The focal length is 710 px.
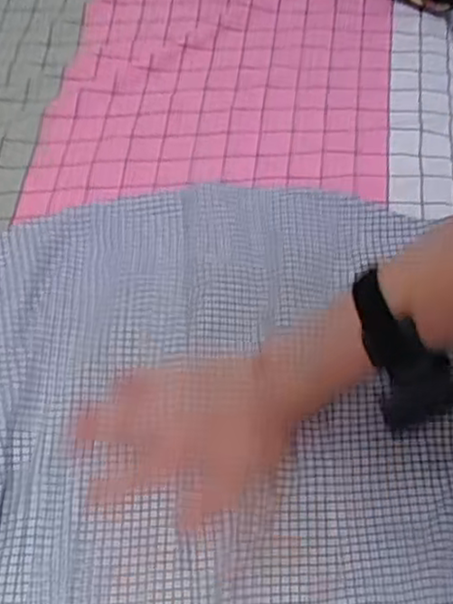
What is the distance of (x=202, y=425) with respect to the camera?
21.23 inches

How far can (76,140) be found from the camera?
0.72 metres

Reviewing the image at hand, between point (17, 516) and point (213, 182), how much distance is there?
0.34 meters

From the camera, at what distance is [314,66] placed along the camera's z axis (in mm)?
758

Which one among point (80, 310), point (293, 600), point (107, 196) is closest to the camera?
point (293, 600)

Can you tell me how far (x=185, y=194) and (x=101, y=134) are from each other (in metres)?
0.12

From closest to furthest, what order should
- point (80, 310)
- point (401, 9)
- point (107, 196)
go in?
point (80, 310), point (107, 196), point (401, 9)

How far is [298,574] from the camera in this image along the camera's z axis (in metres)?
0.49

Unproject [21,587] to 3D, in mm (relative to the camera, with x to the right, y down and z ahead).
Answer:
(-142, 199, 499)

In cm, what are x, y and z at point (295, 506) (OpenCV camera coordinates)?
(5.1, 15.0, 51.2)

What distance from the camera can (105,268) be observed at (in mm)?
625

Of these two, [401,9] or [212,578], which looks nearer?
[212,578]

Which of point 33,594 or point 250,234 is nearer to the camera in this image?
point 33,594

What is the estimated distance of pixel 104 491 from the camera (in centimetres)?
53.6

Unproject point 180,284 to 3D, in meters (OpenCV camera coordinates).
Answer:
(-0.038, -0.015, 0.610)

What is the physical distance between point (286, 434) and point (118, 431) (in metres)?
0.13

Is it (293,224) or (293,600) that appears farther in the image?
(293,224)

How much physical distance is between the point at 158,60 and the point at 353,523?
524 millimetres

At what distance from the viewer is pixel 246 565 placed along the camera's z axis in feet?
1.65

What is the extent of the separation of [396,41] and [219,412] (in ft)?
1.57

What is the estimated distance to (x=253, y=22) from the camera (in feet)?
2.60

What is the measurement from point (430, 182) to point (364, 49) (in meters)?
0.20

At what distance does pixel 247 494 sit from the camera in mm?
522
